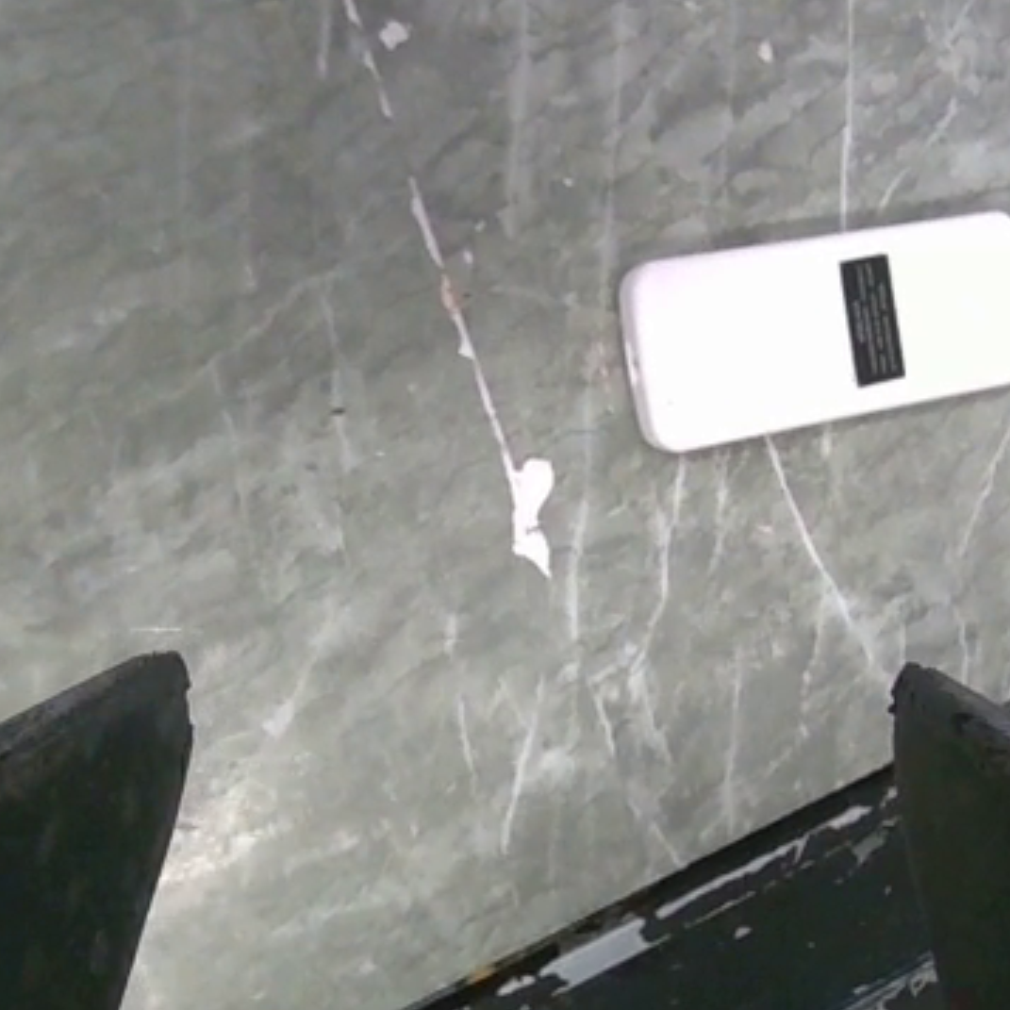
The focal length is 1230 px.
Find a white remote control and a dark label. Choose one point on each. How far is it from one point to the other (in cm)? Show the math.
White remote control: pixel (793, 335), depth ~ 35.1 cm
Dark label: pixel (875, 343), depth ~ 36.1 cm
Offset in the image plane ~ 2.6 cm
Depth offset = 36.1 - 35.1 = 1.0 cm
Distance = sqrt(offset in the image plane**2 + depth offset**2) = sqrt(2.6**2 + 1.0**2) = 2.8 cm
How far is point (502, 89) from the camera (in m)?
0.33
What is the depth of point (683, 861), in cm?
37.6
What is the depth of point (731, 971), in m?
0.39
